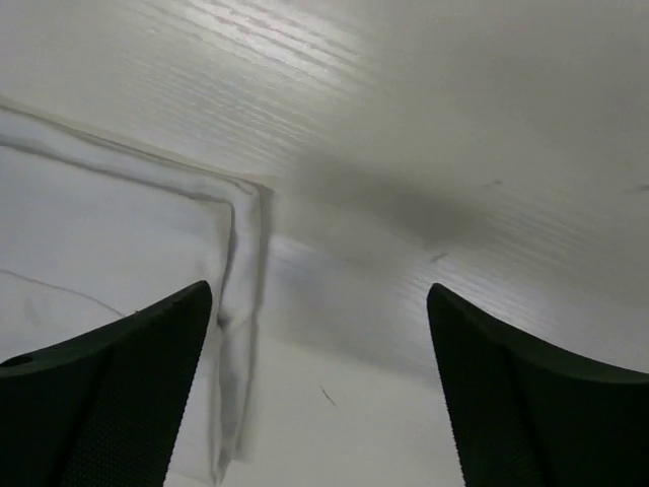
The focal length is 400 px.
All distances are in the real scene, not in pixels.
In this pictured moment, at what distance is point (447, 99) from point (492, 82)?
1.6cm

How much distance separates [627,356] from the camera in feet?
0.567

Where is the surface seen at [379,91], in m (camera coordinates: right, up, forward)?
(0.017, 0.056, 0.149)

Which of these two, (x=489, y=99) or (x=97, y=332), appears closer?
(x=97, y=332)

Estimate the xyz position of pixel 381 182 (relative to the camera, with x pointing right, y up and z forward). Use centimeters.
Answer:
(2.0, 2.4, 16.2)

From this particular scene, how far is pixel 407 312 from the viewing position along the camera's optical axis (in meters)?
0.183

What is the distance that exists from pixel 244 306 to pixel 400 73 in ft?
0.418

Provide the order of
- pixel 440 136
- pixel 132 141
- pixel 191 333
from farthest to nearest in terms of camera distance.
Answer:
pixel 132 141 → pixel 440 136 → pixel 191 333

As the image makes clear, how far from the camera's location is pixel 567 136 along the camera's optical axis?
0.143m

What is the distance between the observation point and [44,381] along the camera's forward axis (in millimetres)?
65

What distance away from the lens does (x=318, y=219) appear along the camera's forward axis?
0.567 ft

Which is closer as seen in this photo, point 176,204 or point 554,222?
point 554,222

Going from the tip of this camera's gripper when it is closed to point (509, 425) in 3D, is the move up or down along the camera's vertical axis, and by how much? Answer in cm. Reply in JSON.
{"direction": "down", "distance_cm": 1.9}

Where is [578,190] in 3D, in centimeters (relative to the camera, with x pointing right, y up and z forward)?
(9.3, 1.9, 15.0)

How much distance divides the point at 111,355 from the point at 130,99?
123 mm

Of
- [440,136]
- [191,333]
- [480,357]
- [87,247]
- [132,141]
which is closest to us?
[480,357]

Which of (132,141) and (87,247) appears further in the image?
(87,247)

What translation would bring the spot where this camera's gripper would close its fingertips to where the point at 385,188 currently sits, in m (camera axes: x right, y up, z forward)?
(0.027, 0.040, 0.013)

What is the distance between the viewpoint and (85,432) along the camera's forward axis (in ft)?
0.248

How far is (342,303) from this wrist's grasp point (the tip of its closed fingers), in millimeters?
41

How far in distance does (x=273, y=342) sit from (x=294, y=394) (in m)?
0.034

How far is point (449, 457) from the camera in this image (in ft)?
0.700

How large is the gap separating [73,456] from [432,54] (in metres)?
0.151

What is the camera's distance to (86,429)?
7.6 cm

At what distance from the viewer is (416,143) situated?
0.154 metres

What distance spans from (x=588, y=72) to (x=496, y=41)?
0.109 feet

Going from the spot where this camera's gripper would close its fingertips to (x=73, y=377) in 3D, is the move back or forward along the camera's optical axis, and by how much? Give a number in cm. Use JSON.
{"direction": "back", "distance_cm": 7.7}
